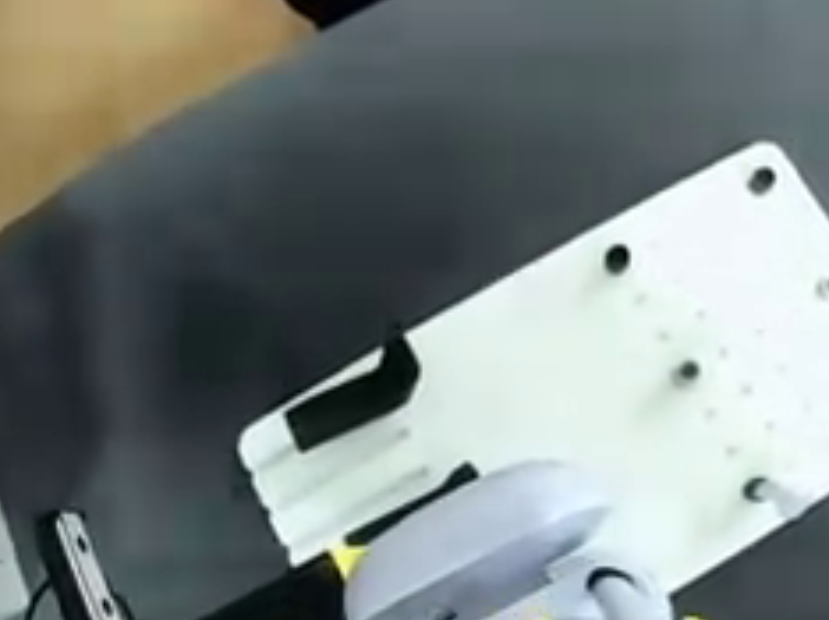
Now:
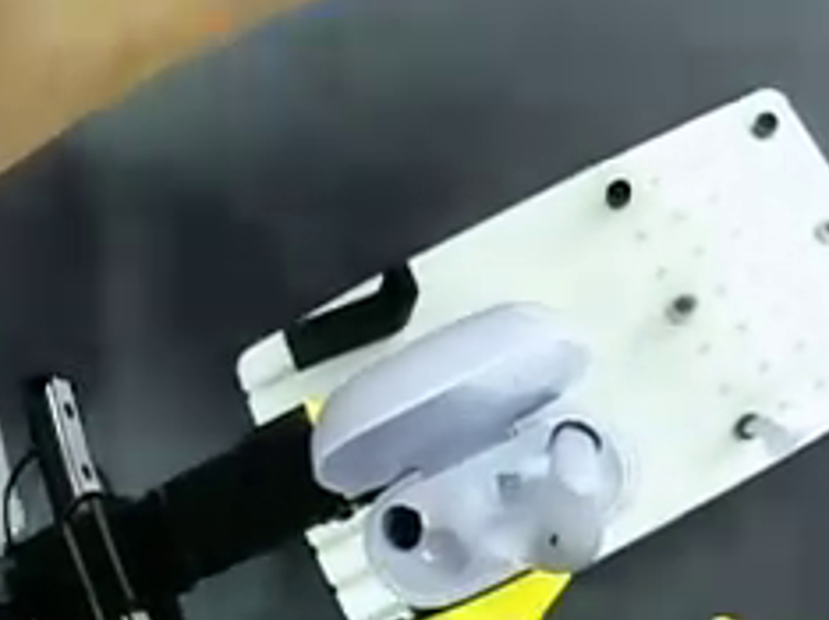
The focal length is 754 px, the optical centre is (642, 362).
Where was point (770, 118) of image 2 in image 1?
[767, 173]
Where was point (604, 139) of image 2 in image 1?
[599, 199]
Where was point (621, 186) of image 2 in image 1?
[619, 251]
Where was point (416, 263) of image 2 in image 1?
[414, 337]
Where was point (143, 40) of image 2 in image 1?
[123, 86]
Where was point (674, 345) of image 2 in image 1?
[680, 411]
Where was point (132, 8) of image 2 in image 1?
[111, 54]
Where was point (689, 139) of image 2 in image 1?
[685, 199]
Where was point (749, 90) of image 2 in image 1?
[744, 144]
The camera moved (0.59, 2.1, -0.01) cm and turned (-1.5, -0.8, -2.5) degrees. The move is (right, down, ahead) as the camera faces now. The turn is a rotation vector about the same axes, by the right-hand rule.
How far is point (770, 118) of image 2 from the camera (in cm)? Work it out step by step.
Match in image 1: (767, 173)
Lens distortion: too large to triangulate
Estimated depth ~ 34.8 cm
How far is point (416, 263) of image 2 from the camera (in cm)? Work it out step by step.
Match in image 1: (414, 337)
Lens distortion: too large to triangulate
Estimated depth ~ 33.3 cm
